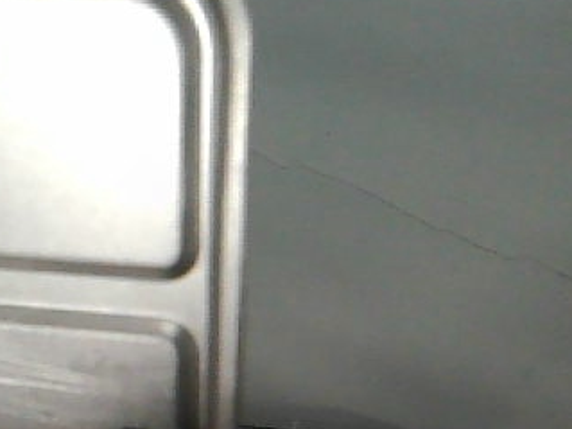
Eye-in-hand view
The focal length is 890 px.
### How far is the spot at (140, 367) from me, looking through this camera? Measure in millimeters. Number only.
119

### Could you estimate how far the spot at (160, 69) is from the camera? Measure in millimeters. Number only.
119

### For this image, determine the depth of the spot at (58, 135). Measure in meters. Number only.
0.117

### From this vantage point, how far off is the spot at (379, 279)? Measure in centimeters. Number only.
99.1

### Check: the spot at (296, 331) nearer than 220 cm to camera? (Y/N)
Y

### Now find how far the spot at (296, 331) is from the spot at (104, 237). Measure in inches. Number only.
35.9

